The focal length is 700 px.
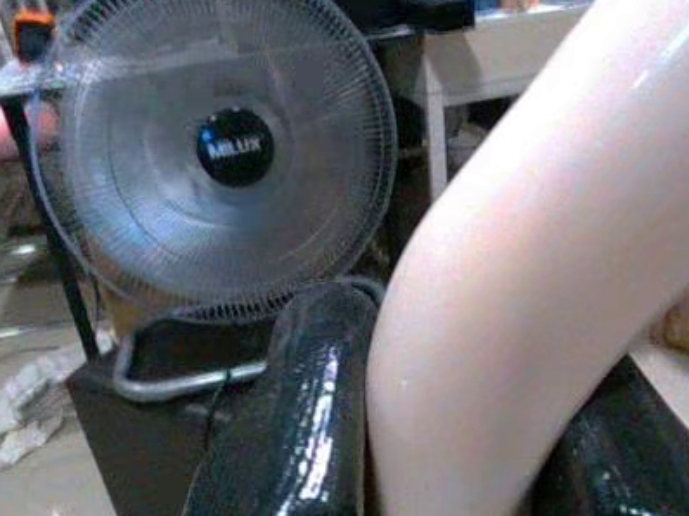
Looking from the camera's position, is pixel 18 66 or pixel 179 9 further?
pixel 18 66

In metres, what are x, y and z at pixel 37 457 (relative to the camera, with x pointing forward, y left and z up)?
(1.324, 0.566, -0.370)

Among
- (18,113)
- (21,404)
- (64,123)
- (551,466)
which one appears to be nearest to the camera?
(551,466)

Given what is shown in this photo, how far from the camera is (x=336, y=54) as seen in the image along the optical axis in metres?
0.900

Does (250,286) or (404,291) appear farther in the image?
(250,286)

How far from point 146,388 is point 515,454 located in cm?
90.8

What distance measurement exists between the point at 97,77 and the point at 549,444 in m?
0.853

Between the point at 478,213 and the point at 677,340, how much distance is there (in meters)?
1.425

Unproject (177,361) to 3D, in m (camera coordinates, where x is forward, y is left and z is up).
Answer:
(0.978, 0.227, -0.141)

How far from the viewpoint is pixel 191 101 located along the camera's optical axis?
0.849 meters

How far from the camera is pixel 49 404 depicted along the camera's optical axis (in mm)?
1382

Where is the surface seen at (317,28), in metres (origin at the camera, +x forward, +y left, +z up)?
(0.891, 0.031, 0.288)

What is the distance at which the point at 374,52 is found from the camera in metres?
1.182

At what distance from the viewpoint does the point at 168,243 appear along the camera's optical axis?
0.873 meters

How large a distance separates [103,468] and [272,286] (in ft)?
1.380

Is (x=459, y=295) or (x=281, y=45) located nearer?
(x=459, y=295)

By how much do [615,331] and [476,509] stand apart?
2.2cm

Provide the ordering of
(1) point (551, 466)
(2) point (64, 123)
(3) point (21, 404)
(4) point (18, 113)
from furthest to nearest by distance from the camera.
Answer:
(3) point (21, 404), (4) point (18, 113), (2) point (64, 123), (1) point (551, 466)

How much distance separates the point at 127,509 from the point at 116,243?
1.584 feet

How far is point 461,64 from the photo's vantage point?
1.162 metres

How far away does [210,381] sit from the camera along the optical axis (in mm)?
918

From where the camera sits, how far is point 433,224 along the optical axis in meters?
0.073

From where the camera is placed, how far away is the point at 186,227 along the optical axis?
874 mm
